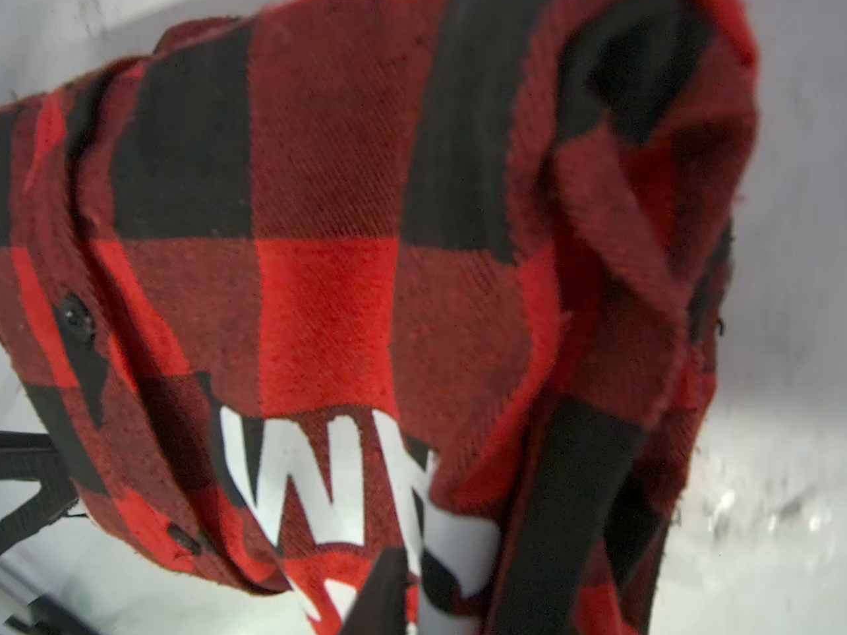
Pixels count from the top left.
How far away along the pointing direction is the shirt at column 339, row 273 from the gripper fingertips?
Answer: 0.7 in
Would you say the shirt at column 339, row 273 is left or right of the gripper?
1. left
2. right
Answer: 1
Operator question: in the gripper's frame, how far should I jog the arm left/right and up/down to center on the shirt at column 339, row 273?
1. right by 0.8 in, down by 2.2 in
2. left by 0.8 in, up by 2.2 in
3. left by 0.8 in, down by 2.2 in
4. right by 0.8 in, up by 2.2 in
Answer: 2
